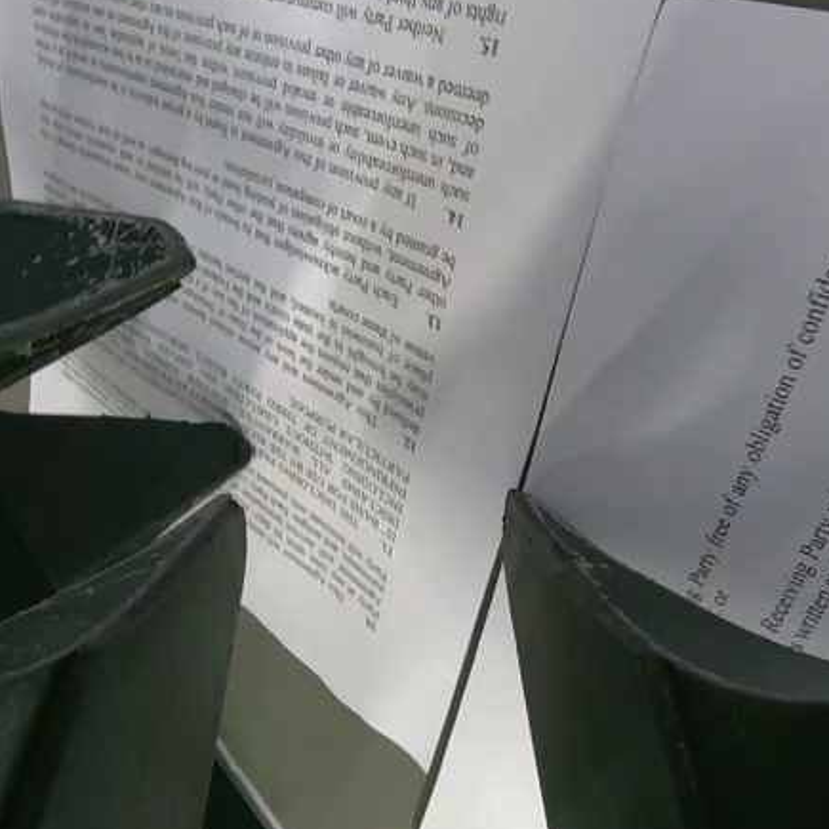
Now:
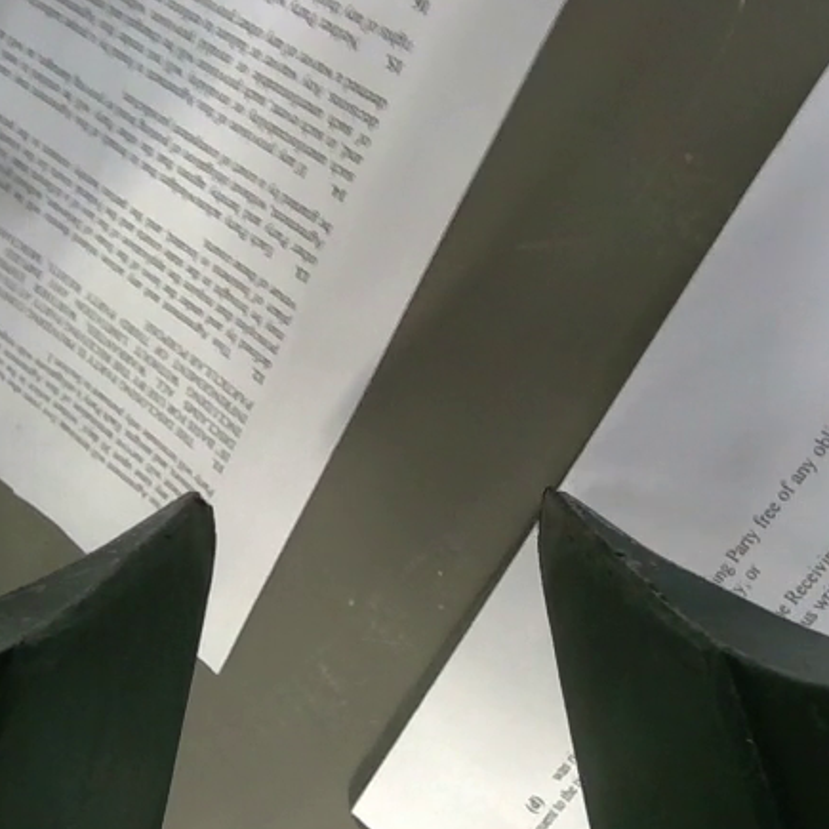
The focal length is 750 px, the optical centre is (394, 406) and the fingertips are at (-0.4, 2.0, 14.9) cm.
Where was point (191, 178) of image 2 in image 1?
[303, 236]
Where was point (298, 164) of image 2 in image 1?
[406, 195]
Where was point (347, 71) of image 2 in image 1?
[440, 73]
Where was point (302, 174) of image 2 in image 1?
[412, 205]
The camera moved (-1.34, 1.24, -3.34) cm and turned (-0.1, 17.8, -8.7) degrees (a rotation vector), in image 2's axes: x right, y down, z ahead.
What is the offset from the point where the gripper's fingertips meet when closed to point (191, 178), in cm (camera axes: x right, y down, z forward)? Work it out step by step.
In image 1: (303, 236)
Lens distortion: small
Without the rotation = (303, 236) rotated by (0.1, -17.8, 8.7) degrees = (80, 188)
Parallax in x = 80 - 191 = -111 px
Pixels from centre = 80 - 394 = -314 px
Depth = (focal length · move right - pixels from centre · move ahead) / parallax = (750 · (-1.34) - (-314) · (-3.34)) / (-111) = (-1005 - 1048.76) / (-111) = -2053.76 / (-111) = 18.5 cm
Right of the camera = (x - centre x) · depth / focal length = (191 - 394) · 18.5 / 750 = -5.0 cm
Down from the camera = (y - centre y) · depth / focal length = (178 - 406) · 18.5 / 750 = -5.6 cm
From the fingertips = (right, down, depth) - fingertips = (-5.0, -5.6, 18.5) - (-0.4, 2.0, 14.9) = (-4.6, -7.6, 3.6) cm
Between the fingers? no
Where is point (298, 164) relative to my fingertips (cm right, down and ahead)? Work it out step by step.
In image 1: (406, 195)
Lens distortion: small
Without the rotation = (406, 195) rotated by (0.1, -17.8, 8.7) degrees = (201, 172)
Parallax in x = 201 - 298 = -97 px
Pixels from centre = 201 - 394 = -193 px
Depth = (focal length · move right - pixels from centre · move ahead) / parallax = (750 · (-1.34) - (-193) · (-3.34)) / (-97) = (-1005 - 644.62) / (-97) = -1649.62 / (-97) = 17.0 cm
Right of the camera = (x - centre x) · depth / focal length = (298 - 394) · 17.0 / 750 = -2.2 cm
Down from the camera = (y - centre y) · depth / focal length = (164 - 406) · 17.0 / 750 = -5.5 cm
From the fingertips = (right, down, depth) - fingertips = (-2.2, -5.5, 17.0) - (-0.4, 2.0, 14.9) = (-1.8, -7.5, 2.1) cm
Between the fingers? no
